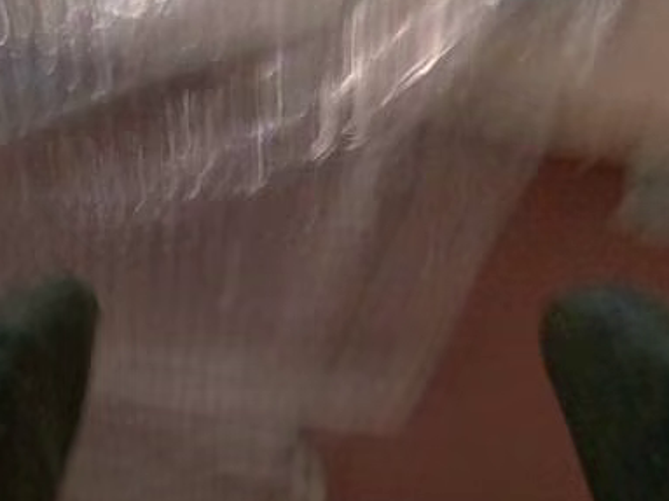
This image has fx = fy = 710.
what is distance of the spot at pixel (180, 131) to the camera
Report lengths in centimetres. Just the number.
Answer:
22.6
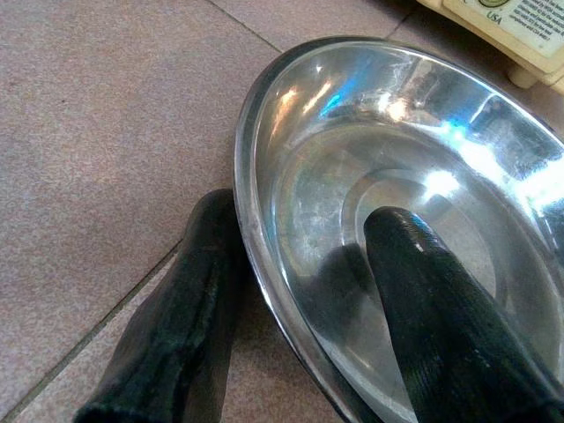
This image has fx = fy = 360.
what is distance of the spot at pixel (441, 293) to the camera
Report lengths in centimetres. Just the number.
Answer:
6.3
